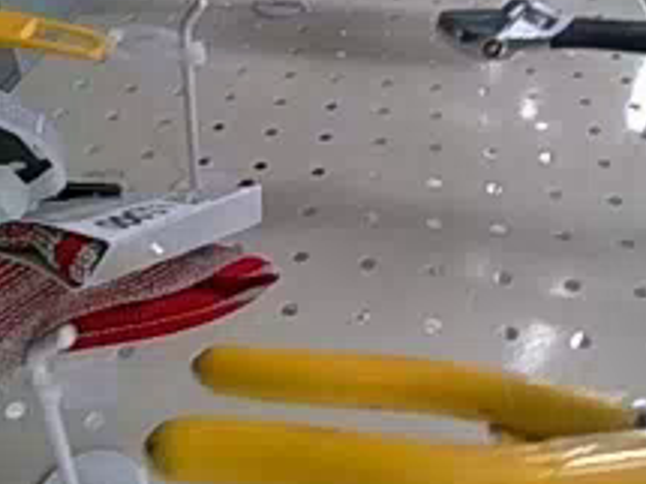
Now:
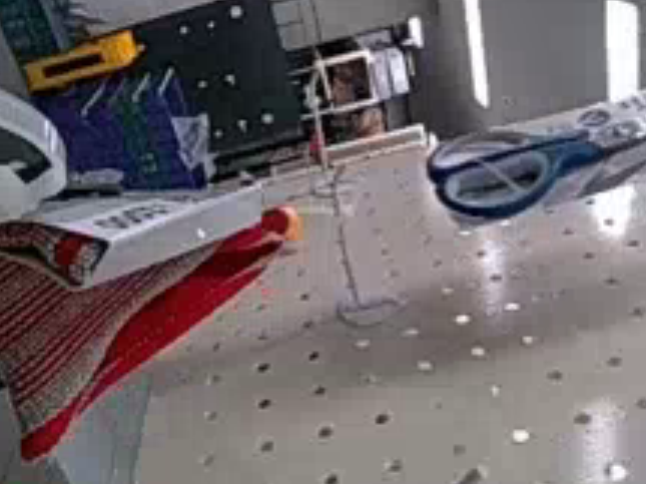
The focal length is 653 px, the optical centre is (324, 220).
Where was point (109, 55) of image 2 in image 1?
out of view
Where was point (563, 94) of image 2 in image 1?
out of view
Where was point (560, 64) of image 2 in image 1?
out of view
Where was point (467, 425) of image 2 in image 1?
[297, 91]
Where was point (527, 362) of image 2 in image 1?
[371, 70]
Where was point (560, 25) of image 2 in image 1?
out of view
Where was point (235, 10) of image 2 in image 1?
out of view
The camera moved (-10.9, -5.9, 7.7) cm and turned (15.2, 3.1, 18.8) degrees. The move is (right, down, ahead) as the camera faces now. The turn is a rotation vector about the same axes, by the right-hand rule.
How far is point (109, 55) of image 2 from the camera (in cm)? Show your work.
In image 1: out of view, so can't triangulate
Depth ≈ 292.6 cm
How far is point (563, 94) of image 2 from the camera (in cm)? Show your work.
In image 1: out of view, so can't triangulate
Depth ≈ 371.9 cm
